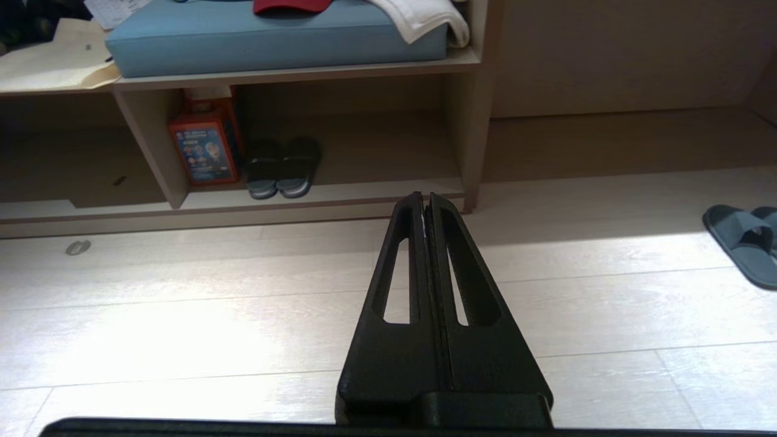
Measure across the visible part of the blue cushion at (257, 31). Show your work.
Physical size ≈ 58.5 cm
Endpoints: (106, 40), (393, 24)
Size in the image = √((393 − 106)² + (40 − 24)²) = 287 px
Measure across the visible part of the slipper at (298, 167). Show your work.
Physical size ≈ 9.7 cm
Endpoints: (282, 164), (315, 171)
Size in the image = √((315 − 282)² + (171 − 164)²) = 34 px
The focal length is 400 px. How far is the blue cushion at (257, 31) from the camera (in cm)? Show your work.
Distance from the camera = focal length × physical size / size in the image = 400 × 58.5 / 287 = 81.5 cm
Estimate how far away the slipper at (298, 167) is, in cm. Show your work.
Distance from the camera = focal length × physical size / size in the image = 400 × 9.7 / 34 = 114.1 cm
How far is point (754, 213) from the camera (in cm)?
106.6
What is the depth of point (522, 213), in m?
1.122
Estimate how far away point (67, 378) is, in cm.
78.8
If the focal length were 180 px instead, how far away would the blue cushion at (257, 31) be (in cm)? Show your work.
Distance from the camera = focal length × physical size / size in the image = 180 × 58.5 / 287 = 36.7 cm
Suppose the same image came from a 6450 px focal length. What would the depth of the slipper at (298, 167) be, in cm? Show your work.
Distance from the camera = focal length × physical size / size in the image = 6450 × 9.7 / 34 = 1840.1 cm
